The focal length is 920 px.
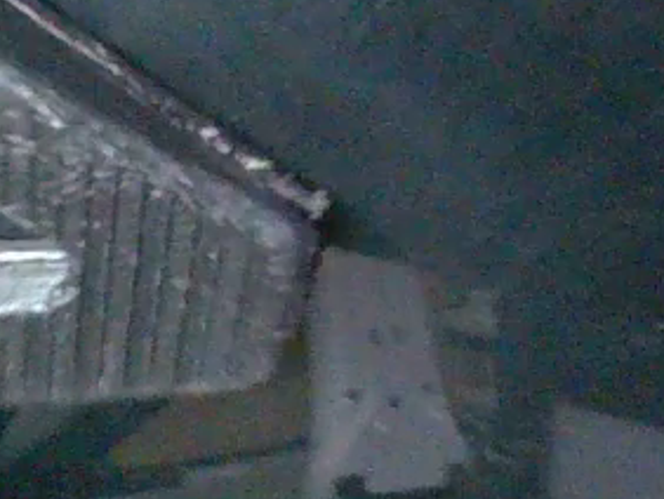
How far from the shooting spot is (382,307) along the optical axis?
0.07 m

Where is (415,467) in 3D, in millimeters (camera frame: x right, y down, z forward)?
(7, 17, 73)

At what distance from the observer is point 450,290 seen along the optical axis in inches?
2.49

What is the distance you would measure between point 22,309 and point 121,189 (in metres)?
0.01

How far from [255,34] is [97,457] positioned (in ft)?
0.14

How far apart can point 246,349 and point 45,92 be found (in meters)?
0.02

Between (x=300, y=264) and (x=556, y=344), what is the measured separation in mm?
19

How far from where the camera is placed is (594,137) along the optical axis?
0.06m

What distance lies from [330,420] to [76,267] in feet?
0.08

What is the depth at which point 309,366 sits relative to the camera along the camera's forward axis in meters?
0.07

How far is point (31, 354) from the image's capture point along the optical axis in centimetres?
6.3

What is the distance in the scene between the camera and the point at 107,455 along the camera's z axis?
7.9cm

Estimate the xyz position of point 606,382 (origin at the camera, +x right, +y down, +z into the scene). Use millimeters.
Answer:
(19, 9, 65)

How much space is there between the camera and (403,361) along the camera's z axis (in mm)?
67

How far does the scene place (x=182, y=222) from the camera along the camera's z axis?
0.06m

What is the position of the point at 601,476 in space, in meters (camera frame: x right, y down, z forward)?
(0.020, 0.017, 0.070)

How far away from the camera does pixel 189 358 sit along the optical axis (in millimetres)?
62
